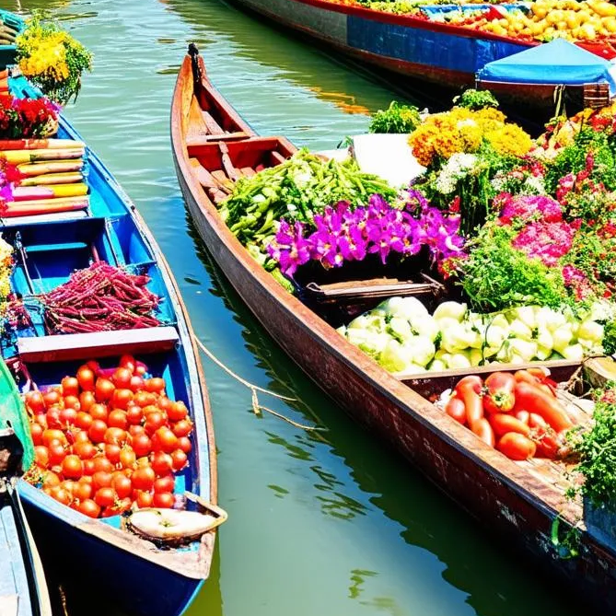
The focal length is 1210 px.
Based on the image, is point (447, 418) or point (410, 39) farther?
point (410, 39)

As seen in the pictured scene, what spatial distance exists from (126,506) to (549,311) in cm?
278

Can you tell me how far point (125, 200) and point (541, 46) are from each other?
3.85m

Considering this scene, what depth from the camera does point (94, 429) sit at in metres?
5.96

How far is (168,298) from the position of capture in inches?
278

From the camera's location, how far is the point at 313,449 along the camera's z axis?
7126mm

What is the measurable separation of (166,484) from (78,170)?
3.94 meters

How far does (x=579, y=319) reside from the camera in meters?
6.95

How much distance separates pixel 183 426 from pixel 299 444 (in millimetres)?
1417

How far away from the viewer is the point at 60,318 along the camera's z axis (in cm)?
680

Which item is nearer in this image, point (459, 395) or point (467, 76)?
point (459, 395)

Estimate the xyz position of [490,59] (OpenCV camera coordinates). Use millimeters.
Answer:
(1871, -2551, 12381)

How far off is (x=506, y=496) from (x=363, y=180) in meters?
3.32

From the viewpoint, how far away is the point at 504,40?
12143 millimetres

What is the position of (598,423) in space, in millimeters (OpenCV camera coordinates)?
(1111, 439, 4659)

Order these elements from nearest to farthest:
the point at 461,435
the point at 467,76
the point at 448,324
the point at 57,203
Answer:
the point at 461,435
the point at 448,324
the point at 57,203
the point at 467,76

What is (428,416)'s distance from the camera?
6.07 meters

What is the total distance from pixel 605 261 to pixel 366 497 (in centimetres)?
207

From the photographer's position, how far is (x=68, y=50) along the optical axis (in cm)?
1045

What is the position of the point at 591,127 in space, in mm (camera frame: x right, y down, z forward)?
(2038, -1297, 8696)

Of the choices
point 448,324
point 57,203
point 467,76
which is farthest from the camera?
point 467,76

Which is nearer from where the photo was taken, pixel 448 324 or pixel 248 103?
pixel 448 324

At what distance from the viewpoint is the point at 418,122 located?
972 cm
